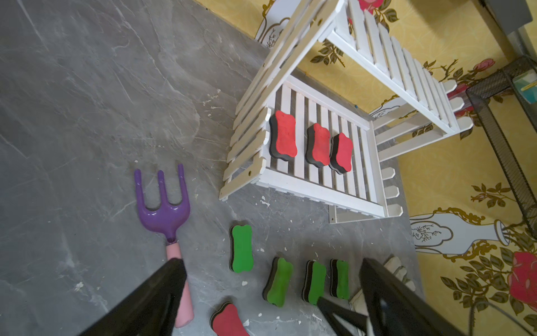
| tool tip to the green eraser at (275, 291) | 286 mm |
